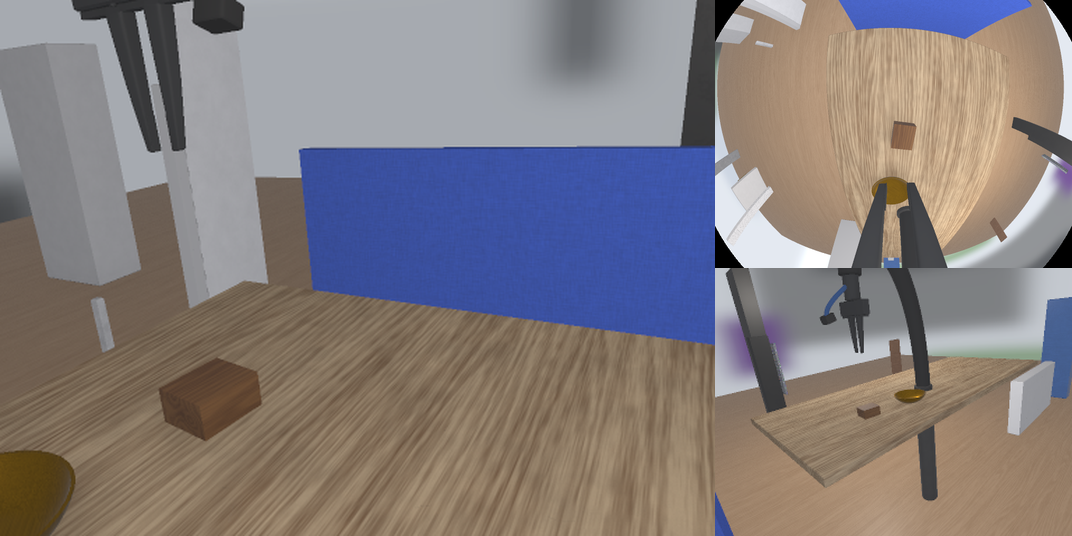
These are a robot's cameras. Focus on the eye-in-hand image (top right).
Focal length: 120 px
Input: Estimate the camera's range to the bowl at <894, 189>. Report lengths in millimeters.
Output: Around 426 mm.
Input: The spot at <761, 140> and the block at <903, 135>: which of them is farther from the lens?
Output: The spot at <761, 140> is more distant.
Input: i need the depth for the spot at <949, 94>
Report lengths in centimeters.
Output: Close to 32.6 cm.
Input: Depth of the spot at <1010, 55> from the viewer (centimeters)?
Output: 76.7 cm.
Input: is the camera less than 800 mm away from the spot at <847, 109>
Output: yes
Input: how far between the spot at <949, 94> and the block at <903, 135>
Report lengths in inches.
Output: Approximately 7.1 in.
